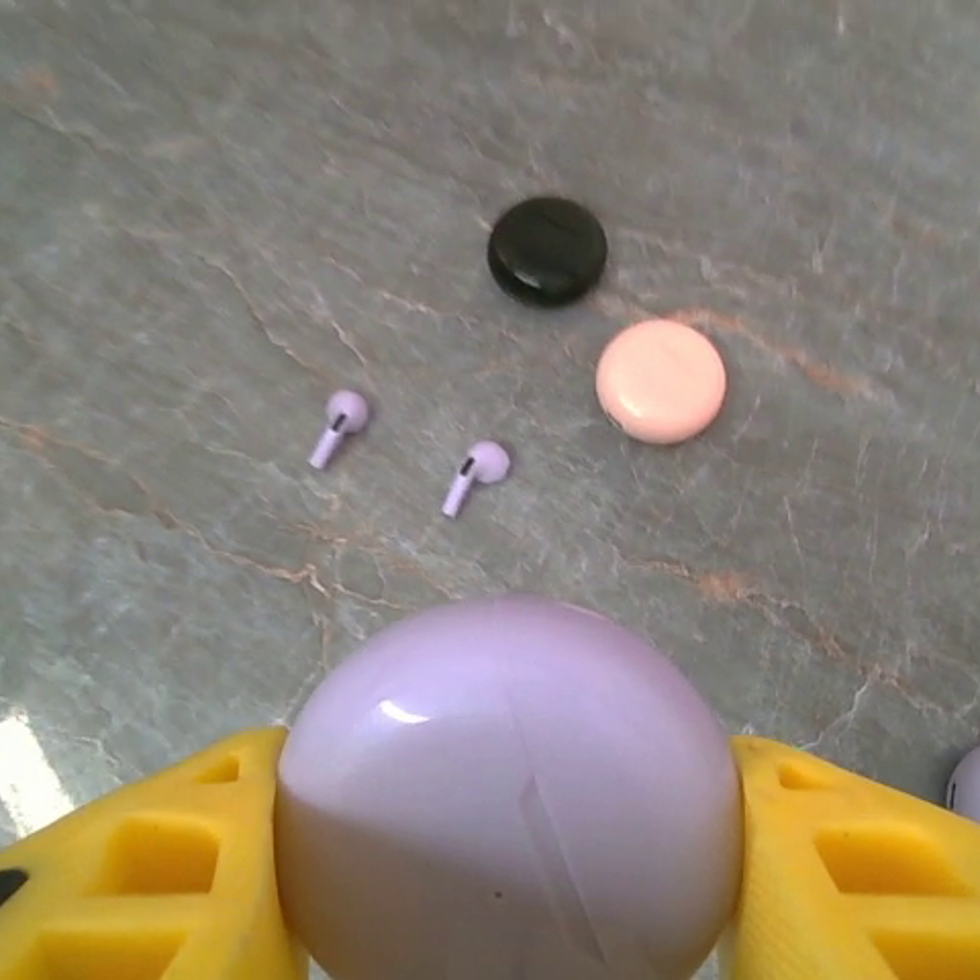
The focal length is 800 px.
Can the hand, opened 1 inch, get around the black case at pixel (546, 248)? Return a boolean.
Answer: false
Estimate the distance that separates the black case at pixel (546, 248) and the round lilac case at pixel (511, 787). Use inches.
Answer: 10.8 inches
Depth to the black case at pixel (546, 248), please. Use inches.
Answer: 12.6 inches
